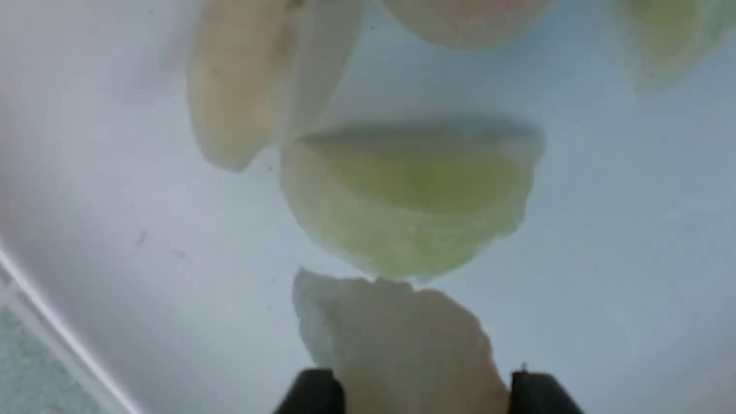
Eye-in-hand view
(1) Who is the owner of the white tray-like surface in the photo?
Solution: The owner of the white surface cannot be determined from the photo.
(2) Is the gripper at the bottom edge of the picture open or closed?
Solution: The gripper is at least partly open, as its two black fingertips are visibly apart with a pale item between them.
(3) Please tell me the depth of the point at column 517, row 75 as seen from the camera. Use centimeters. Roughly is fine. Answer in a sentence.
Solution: The distance from the camera to the point at column 517, row 75 comes out to 20 centimeters.
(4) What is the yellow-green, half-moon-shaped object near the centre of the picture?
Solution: A dumpling-like item
